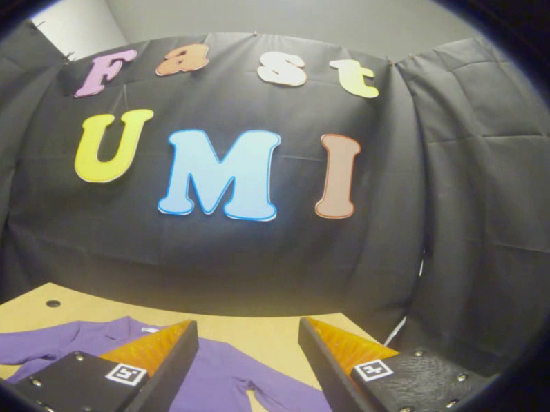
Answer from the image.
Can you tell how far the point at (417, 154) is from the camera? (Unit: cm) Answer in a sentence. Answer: Seen from the camera, the point at (417, 154) lies at a depth of 73.8 cm.
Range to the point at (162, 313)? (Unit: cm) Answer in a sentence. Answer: The estimated depth of the point at (162, 313) from the camera is 51.8 cm.
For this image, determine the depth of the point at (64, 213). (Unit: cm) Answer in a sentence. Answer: Relative to the camera, the point at (64, 213) sits at a depth of 50.7 cm.
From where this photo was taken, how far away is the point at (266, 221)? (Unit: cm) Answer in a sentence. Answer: The image puts the point at (266, 221) at a depth of 63.2 cm.
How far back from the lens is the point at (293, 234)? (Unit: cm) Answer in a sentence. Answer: In this image, the depth of the point at (293, 234) is roughly 65.5 cm.
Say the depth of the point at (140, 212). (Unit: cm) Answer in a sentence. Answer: Measured from the camera, the point at (140, 212) is 57.2 cm away.
